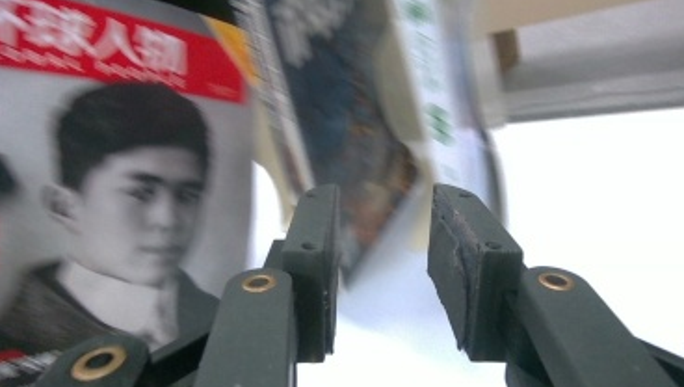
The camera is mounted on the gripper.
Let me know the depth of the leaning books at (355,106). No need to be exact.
That's 29 cm.
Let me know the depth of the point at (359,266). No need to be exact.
That's 35 cm.
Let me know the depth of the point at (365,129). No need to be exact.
That's 30 cm.
